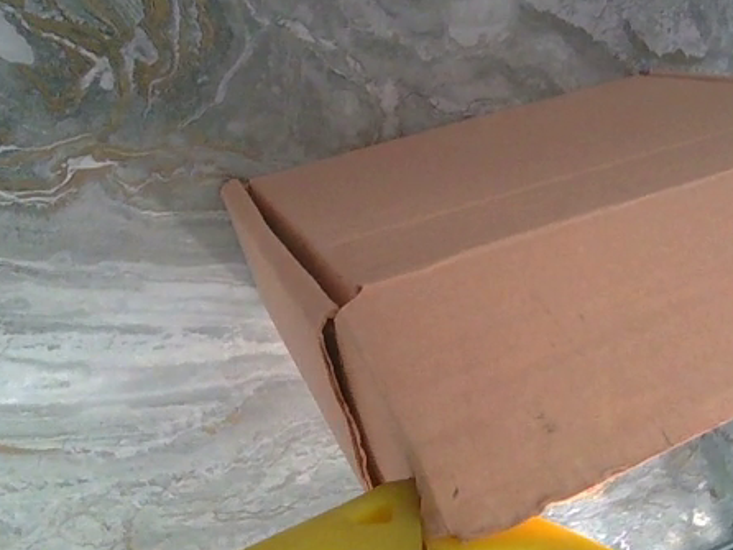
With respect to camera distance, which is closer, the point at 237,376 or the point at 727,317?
the point at 727,317

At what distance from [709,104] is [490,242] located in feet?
0.355

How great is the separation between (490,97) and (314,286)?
0.126 m

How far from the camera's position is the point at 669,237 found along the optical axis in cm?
10.1

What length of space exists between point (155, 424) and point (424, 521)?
0.149 m

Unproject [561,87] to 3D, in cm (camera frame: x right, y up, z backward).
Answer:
(6.5, 6.2, -21.1)

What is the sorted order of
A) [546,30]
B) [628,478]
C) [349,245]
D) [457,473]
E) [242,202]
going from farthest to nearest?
1. [628,478]
2. [546,30]
3. [242,202]
4. [349,245]
5. [457,473]

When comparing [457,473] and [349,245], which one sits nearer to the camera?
[457,473]

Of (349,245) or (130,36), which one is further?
(130,36)

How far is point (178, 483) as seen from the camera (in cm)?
21.5

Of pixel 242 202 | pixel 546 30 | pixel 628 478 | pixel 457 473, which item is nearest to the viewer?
pixel 457 473

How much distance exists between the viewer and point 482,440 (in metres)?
0.077

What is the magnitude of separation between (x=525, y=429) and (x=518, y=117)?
13.3 cm

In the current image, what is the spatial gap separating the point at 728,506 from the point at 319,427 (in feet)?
0.838

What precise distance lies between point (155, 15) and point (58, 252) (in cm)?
6.7

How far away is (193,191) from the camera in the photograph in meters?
0.183

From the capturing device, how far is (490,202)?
0.119 m

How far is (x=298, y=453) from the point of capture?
228mm

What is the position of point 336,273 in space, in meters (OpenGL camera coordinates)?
(-0.005, 0.000, -0.100)

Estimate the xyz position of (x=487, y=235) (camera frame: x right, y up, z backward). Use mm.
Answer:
(19, 6, -101)

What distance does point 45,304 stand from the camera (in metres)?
0.181

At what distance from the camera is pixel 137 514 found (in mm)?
214

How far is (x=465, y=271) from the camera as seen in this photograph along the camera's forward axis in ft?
0.308
